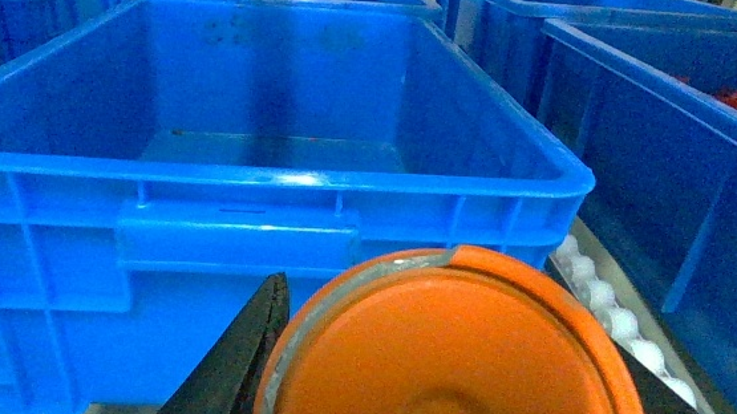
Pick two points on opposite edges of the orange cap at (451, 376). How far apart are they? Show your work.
Real span ≈ 4.3 cm
Opposite edges: (263, 376), (628, 376)
Apparent span = 628 − 263 = 365 px
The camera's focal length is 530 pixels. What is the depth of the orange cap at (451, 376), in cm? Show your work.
Depth = focal length × real span ÷ apparent span = 530 × 4.3 ÷ 365 = 6.2 cm
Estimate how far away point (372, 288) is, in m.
0.065
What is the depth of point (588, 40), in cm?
52.9
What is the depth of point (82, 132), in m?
0.418
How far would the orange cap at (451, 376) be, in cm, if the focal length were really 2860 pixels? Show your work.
Depth = focal length × real span ÷ apparent span = 2860 × 4.3 ÷ 365 = 33.7 cm
